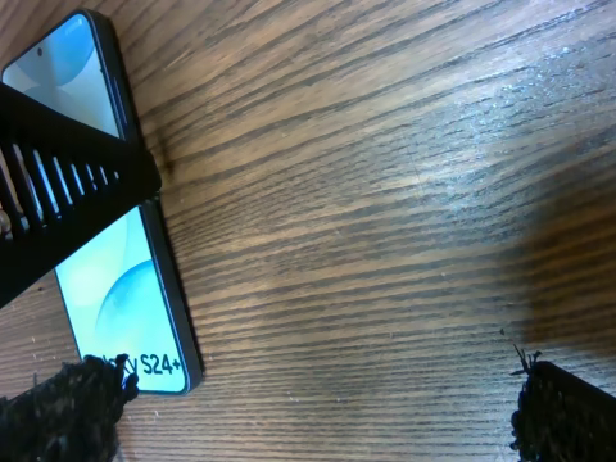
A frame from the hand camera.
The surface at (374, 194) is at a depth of 12 centimetres.
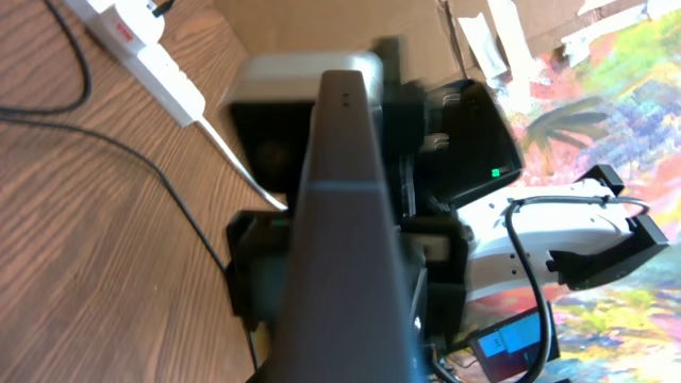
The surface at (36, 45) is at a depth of 31 centimetres.
